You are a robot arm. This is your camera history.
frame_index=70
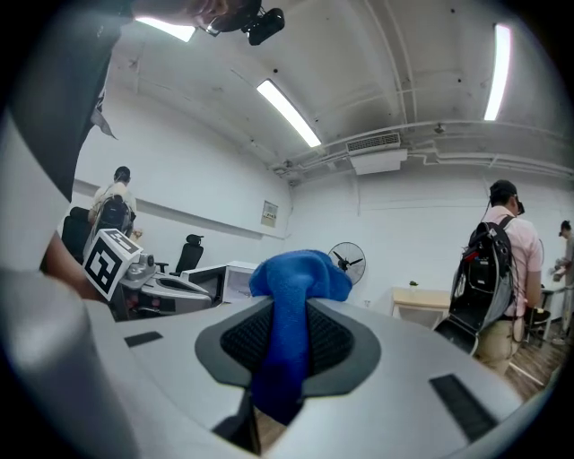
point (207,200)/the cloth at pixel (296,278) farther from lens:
Point (207,200)
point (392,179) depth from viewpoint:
2.21 m
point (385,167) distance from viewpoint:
2.11 m
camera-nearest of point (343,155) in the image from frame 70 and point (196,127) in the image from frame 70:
Point (196,127) in the image from frame 70
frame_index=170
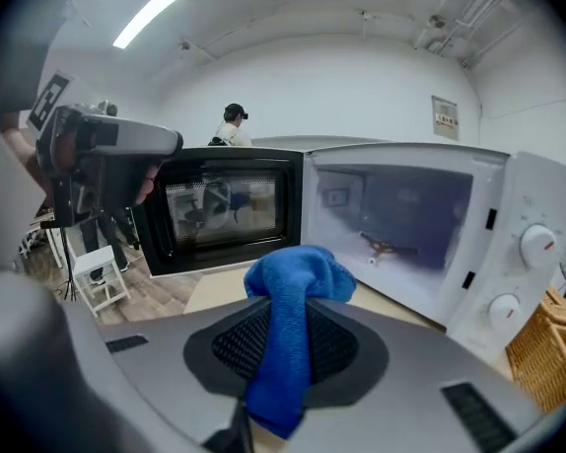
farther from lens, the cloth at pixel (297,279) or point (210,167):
Point (210,167)
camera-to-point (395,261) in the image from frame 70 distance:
1.96 m
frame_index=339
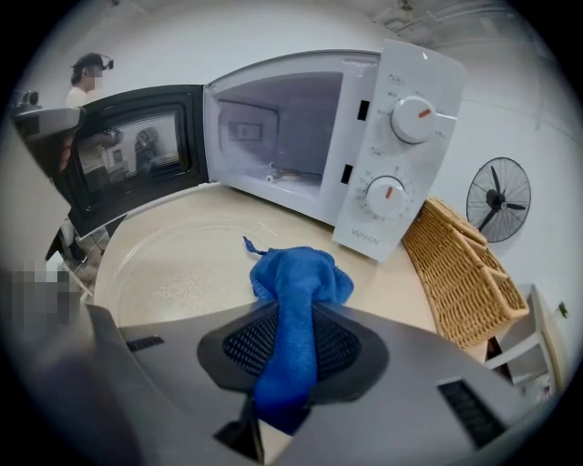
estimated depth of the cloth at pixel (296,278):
0.10 m
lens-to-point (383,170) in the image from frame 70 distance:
2.22 m
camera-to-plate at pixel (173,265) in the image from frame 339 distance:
0.14 m
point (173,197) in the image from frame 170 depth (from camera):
0.24 m
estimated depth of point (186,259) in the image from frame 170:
0.27 m
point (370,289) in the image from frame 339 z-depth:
0.15 m
